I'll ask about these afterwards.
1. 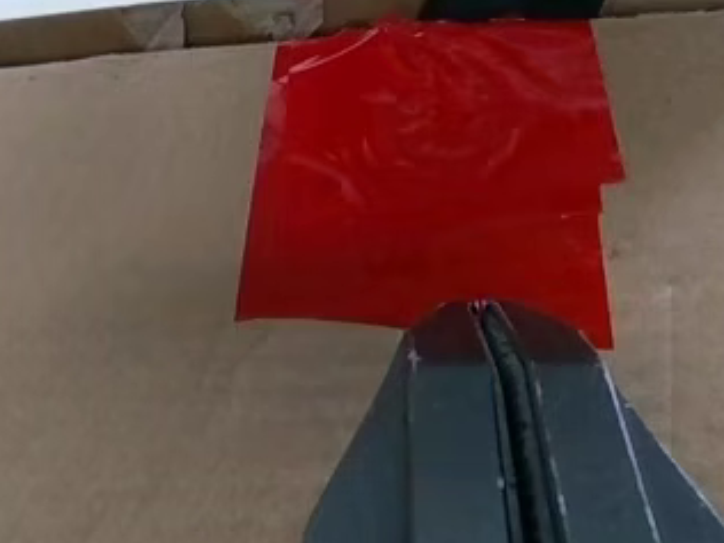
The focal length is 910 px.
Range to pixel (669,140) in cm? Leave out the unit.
11.9
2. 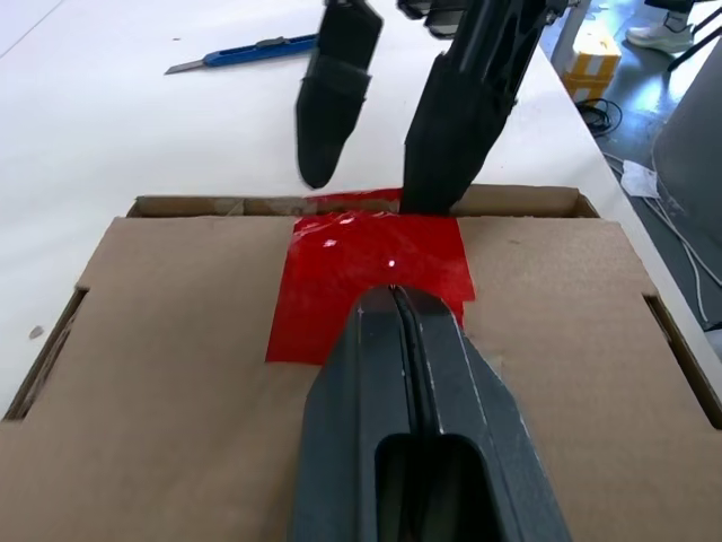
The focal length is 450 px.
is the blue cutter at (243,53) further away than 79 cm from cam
no
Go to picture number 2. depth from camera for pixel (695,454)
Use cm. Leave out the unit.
8.4
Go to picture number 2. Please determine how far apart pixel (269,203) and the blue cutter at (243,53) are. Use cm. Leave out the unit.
24.1
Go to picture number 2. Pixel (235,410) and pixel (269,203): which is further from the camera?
pixel (269,203)
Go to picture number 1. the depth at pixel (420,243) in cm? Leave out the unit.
11.5
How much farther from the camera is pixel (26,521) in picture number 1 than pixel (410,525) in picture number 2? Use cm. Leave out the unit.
3.8
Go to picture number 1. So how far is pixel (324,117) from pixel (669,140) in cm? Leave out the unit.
4.8
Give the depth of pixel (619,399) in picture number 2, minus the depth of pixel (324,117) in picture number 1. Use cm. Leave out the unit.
-3.7
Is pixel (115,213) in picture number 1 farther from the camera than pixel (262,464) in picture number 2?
yes
